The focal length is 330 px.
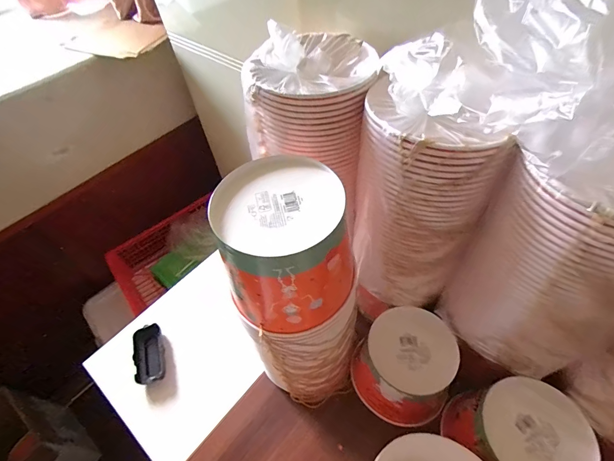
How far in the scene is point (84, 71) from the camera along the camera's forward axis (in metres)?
0.83

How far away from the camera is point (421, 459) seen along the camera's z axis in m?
0.51

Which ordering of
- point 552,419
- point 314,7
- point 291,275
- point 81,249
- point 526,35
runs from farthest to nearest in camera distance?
point 81,249 → point 314,7 → point 552,419 → point 291,275 → point 526,35

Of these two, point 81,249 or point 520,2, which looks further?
point 81,249

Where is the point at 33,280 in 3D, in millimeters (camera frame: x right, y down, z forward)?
(-833, 151, 1015)

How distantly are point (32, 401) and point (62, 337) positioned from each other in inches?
8.42

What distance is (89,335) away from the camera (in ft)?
4.05

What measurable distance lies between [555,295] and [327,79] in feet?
1.09

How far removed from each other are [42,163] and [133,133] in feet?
0.89

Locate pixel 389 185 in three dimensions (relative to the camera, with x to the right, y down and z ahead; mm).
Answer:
(93, -51, 376)

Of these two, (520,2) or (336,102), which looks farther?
(336,102)

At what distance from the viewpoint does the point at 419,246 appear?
1.386ft

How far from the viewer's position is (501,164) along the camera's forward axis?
1.073ft

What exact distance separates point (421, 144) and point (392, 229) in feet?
0.42

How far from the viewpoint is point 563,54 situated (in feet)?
0.66

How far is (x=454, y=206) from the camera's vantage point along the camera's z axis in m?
0.36

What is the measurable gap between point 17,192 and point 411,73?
44.71 inches

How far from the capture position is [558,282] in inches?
12.38

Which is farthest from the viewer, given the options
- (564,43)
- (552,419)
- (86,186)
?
(86,186)

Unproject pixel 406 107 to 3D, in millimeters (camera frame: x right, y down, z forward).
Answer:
(104, -129, 348)

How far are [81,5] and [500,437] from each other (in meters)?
1.91

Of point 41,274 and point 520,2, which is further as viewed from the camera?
point 41,274

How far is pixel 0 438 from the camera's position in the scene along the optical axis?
1021 mm
